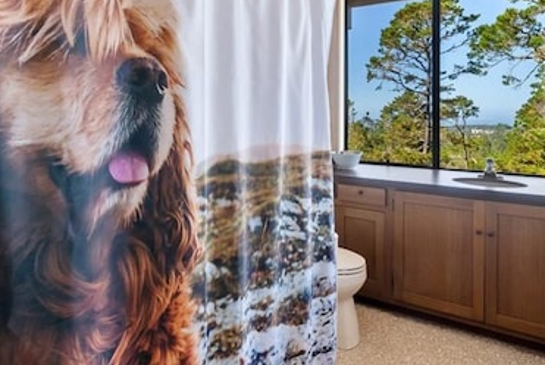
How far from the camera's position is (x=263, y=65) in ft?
4.04

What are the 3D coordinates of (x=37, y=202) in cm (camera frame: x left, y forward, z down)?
(43, 77, 3)

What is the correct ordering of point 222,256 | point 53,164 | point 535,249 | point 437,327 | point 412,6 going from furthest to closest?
point 412,6 > point 437,327 > point 535,249 > point 222,256 > point 53,164

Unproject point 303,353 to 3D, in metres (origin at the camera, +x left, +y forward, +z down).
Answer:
(-0.13, 1.51, 0.63)

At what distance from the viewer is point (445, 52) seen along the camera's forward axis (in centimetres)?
273

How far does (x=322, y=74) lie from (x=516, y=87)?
1.79 meters

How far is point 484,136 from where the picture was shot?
8.71 feet

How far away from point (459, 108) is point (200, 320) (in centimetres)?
249

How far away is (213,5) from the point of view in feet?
3.42

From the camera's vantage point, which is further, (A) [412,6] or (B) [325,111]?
(A) [412,6]

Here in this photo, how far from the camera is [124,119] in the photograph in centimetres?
85

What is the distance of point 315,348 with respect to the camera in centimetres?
160

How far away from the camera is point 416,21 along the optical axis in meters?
2.83

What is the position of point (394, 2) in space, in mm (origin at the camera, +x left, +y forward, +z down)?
(-1006, 2895, -1483)

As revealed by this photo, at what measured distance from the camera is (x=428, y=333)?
90.0 inches

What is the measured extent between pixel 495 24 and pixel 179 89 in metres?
2.58

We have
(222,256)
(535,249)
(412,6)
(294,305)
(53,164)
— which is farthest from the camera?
(412,6)

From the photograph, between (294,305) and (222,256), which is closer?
(222,256)

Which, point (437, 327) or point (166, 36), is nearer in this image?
point (166, 36)

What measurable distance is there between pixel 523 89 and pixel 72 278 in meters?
2.82

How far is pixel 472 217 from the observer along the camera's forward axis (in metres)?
2.10

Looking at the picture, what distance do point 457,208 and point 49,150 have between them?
2058 mm

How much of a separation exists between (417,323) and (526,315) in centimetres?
62
